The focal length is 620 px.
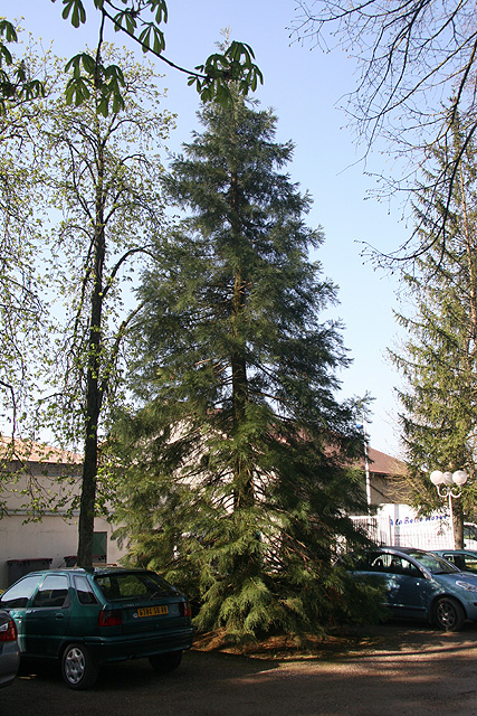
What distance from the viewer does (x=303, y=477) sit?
36.9ft

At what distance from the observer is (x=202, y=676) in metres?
8.41

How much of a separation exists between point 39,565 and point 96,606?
16417 mm

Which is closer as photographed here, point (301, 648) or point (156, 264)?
point (301, 648)

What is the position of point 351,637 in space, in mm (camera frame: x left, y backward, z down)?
(-2102, -11531, 5194)

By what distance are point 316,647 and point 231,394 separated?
4.63 m

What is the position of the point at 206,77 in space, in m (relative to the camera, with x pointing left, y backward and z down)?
(0.30, -5.77, -2.61)

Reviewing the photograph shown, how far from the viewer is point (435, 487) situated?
2495cm

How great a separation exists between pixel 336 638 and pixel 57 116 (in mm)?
11773

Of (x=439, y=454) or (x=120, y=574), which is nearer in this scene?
(x=120, y=574)

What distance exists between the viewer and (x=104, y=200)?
43.7 feet

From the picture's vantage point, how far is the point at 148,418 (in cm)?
1143

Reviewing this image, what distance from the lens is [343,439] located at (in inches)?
472

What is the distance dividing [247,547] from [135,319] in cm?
507

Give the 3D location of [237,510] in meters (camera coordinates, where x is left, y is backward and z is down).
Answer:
(0.02, -10.25, 2.53)

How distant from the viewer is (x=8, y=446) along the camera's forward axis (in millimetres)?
12219

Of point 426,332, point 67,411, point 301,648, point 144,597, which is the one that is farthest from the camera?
point 426,332

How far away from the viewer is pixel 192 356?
38.3ft

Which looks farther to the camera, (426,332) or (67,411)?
(426,332)

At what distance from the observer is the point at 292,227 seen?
12.6 meters

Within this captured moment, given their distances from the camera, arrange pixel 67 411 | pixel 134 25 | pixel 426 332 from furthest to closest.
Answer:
pixel 426 332, pixel 67 411, pixel 134 25

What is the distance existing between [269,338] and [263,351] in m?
0.33

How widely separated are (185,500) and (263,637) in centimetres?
271
